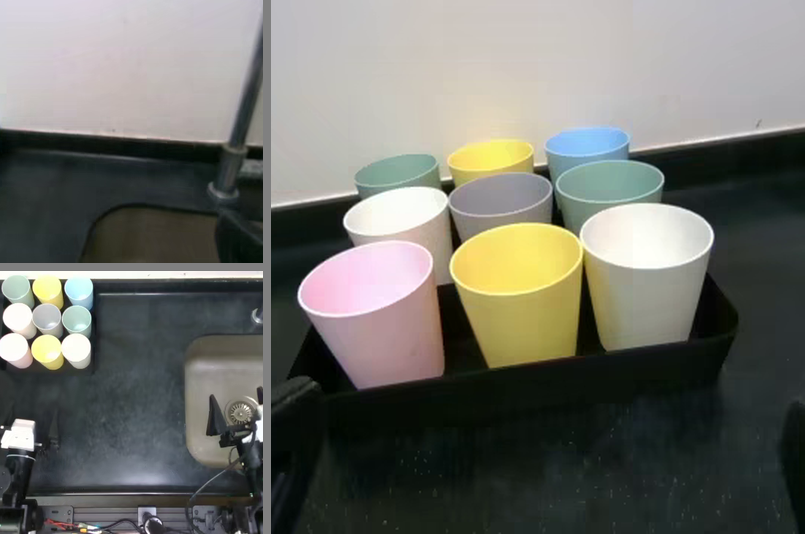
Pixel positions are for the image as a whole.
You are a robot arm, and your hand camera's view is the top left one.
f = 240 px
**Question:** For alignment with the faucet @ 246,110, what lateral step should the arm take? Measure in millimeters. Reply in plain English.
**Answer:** It's 216 mm right.

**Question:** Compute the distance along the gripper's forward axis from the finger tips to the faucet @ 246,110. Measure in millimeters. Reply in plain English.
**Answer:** 266 mm.

